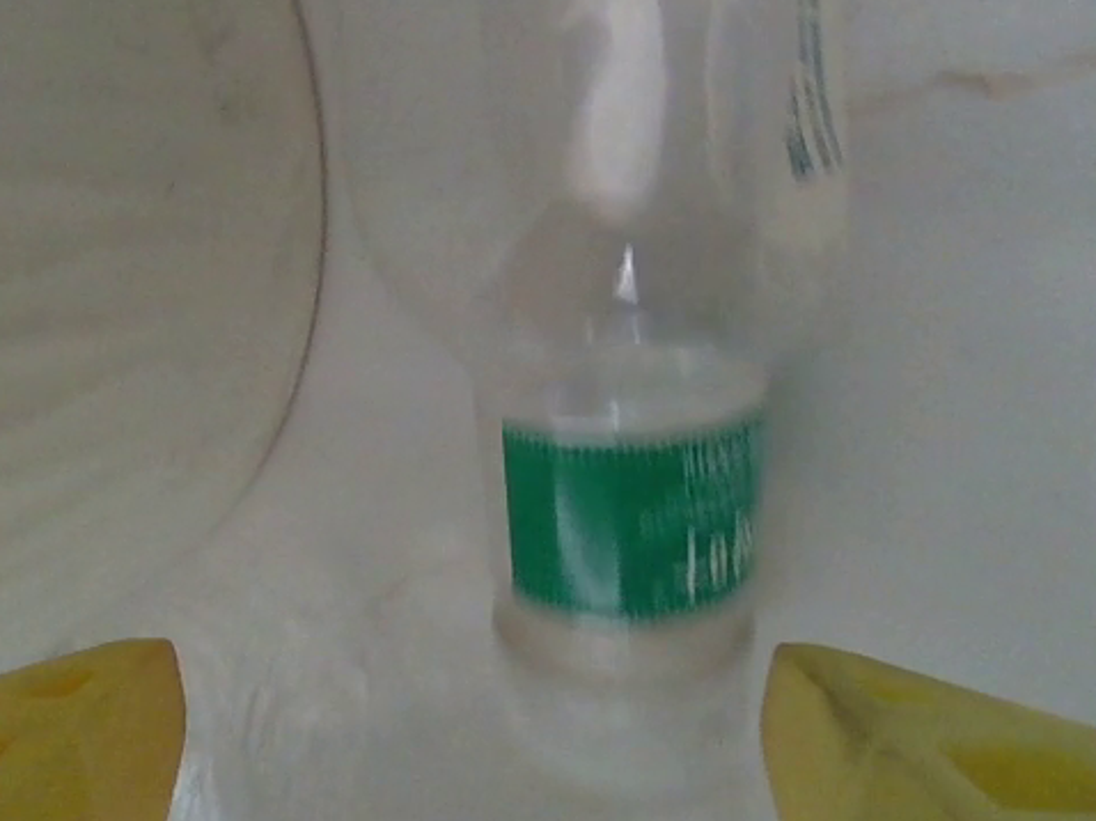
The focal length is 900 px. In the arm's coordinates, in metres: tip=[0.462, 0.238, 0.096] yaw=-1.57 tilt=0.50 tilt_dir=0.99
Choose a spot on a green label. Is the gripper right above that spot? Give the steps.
Green label: pixel (631, 533)
Where the gripper would land: (570, 568)
Error right in the picture ~ 0.008 m
Error up in the picture ~ 0.006 m
Picture right, in the arm's axes = (cos(yaw), sin(yaw)) = (cos(-1.57), sin(-1.57)) = (0.001, -1.000)
Picture up, in the arm's axes = (-sin(yaw), cos(yaw)) = (1.000, 0.001)
Move = error right * picture right + error up * picture up = 0.008 * (0.001, -1.000) + 0.006 * (1.000, 0.001) = (0.006, -0.008) m
New position = tip + move = (0.462, 0.238) + (0.006, -0.008) = (0.468, 0.230) m
Distance to move = sqrt(0.006**2 + (-0.008)**2) = 0.010 m
Lined up (within 0.02 m)? 0.010 < 0.02, so yes
